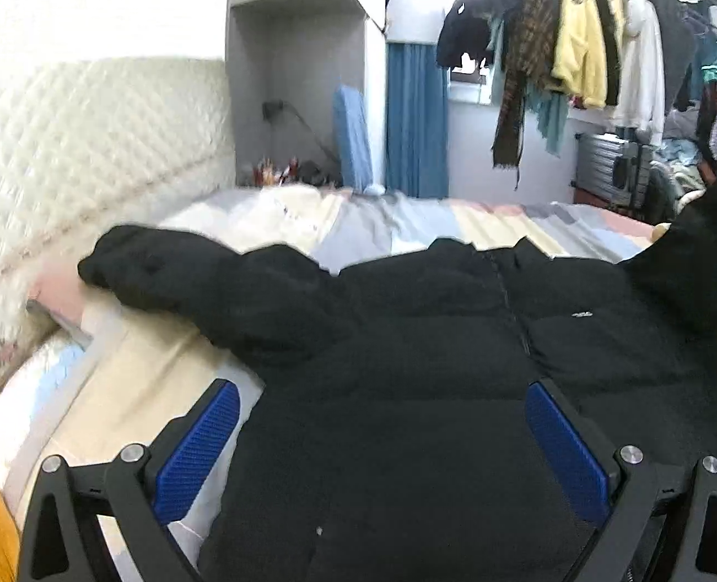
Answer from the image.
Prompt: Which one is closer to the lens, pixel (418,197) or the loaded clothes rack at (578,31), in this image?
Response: The loaded clothes rack at (578,31).

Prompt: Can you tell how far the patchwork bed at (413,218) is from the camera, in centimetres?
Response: Around 77.0 cm.

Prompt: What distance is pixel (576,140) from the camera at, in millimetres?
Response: Around 1836 mm.

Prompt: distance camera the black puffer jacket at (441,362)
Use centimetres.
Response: Around 32.6 cm.

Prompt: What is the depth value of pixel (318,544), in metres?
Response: Around 0.169 m.

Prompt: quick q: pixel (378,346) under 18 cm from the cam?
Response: No.

